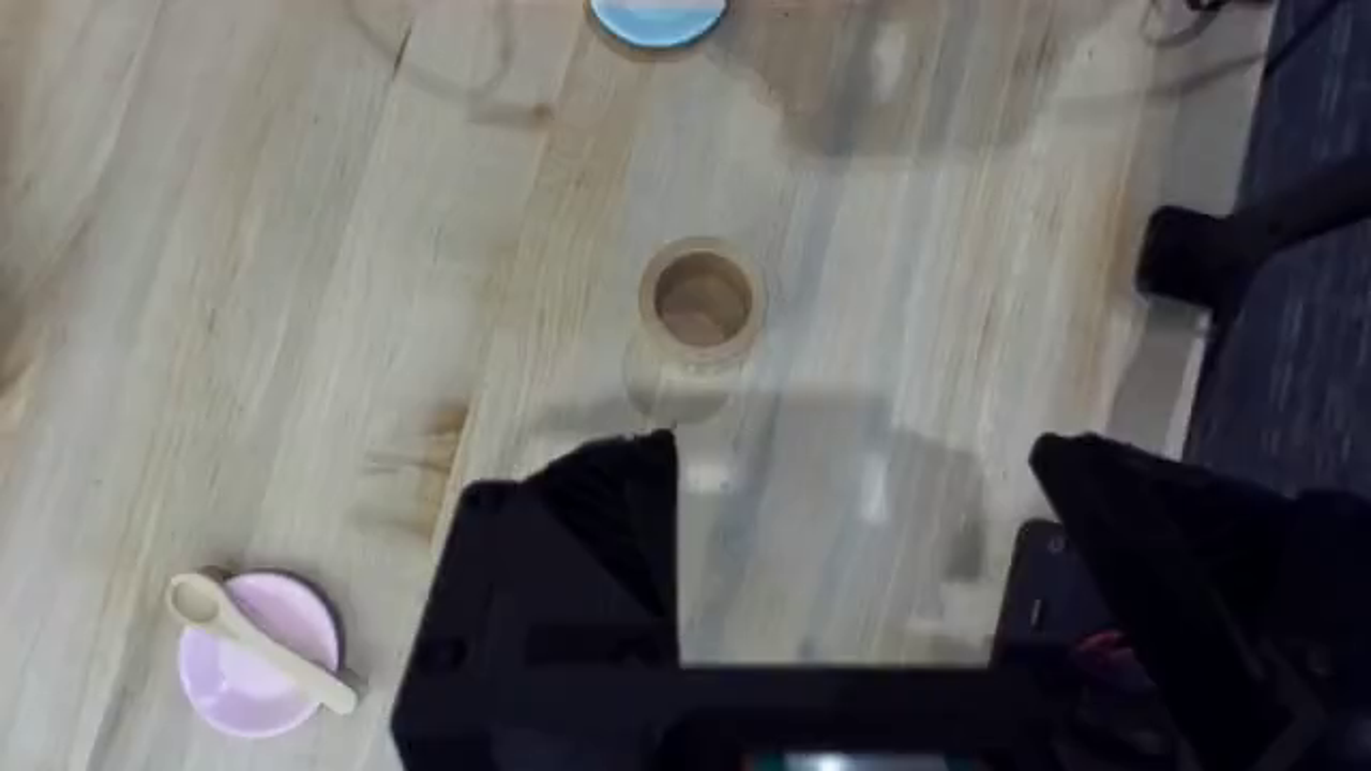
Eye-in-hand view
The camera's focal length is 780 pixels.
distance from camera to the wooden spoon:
38.0 cm.
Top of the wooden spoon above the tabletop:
1.9 cm.
